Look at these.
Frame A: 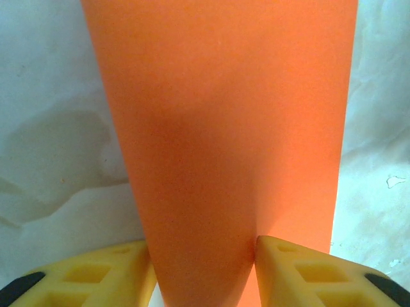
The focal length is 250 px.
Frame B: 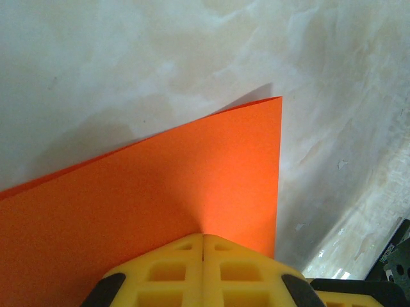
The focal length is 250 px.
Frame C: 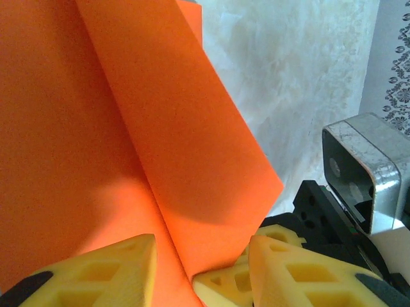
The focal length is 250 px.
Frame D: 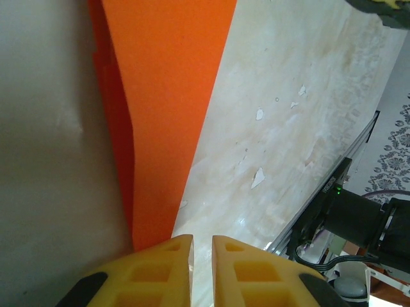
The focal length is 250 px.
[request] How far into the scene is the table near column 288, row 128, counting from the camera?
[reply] 151 mm
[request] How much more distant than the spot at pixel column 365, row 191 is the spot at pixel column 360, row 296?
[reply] 197 mm
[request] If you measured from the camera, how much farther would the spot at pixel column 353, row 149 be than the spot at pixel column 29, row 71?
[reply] 383 mm
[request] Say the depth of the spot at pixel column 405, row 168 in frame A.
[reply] 135 mm
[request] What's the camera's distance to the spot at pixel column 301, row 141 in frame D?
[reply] 181 mm
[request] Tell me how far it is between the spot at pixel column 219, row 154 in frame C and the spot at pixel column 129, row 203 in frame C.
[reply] 47 mm
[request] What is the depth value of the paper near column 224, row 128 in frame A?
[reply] 79 mm
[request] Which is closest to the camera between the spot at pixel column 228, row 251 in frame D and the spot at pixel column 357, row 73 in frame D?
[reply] The spot at pixel column 228, row 251 in frame D
